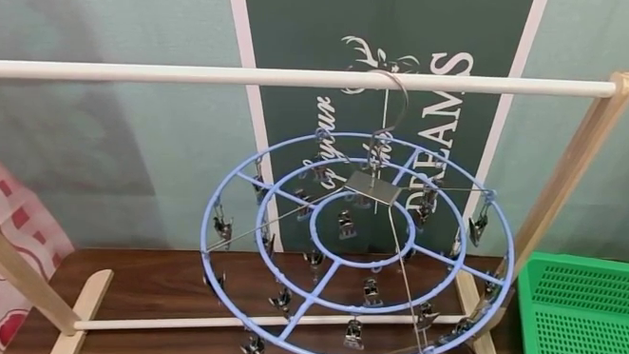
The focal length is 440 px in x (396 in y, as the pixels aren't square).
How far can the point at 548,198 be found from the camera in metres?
0.420

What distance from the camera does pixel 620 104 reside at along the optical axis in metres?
0.321

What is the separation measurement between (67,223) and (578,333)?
0.819m

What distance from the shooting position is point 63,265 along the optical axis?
759 mm

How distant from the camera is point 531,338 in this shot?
51.3cm

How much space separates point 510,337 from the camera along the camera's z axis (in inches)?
24.10

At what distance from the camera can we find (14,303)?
674mm

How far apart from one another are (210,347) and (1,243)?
291 millimetres

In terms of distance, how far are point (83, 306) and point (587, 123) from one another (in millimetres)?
709

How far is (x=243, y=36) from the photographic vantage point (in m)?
0.501

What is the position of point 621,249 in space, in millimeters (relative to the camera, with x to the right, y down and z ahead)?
(541, 139, 706)

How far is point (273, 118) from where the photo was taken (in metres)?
1.050

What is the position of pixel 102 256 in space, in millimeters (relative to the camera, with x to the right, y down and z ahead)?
(-354, 150, 774)

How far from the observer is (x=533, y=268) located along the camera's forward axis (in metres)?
0.616

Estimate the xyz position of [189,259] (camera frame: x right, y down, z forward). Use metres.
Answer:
(-0.209, 0.156, 0.758)
